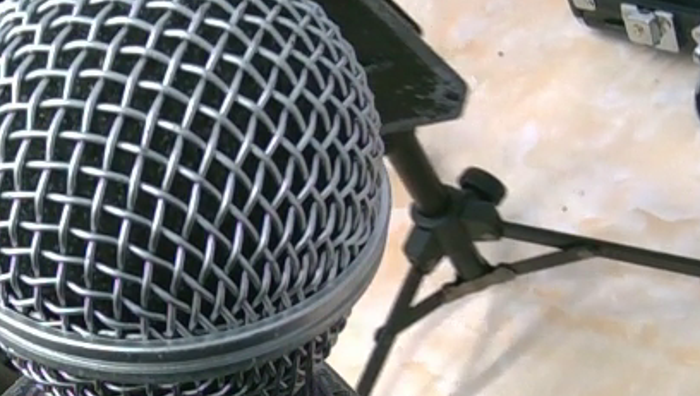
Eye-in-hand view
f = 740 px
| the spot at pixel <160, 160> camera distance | 6.9 cm |
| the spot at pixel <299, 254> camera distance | 7.6 cm |
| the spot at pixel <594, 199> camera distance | 39.3 cm |
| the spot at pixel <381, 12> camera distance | 22.5 cm |
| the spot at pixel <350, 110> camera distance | 8.1 cm |
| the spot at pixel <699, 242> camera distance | 35.5 cm |
